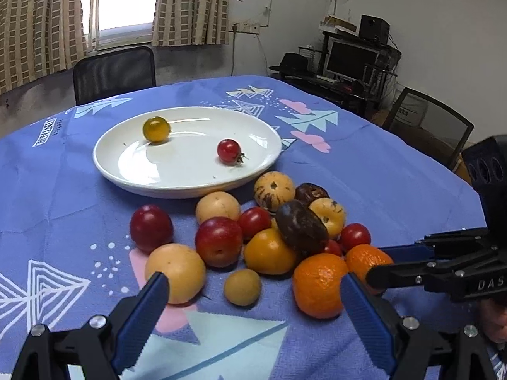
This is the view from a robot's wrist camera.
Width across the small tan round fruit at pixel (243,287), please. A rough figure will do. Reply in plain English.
Approximately 3 cm.

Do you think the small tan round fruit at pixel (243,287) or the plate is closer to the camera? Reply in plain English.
the small tan round fruit

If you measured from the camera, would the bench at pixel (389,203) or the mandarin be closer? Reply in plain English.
I'd say the mandarin.

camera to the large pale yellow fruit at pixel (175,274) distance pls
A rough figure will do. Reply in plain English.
The large pale yellow fruit at pixel (175,274) sits about 15 cm away.

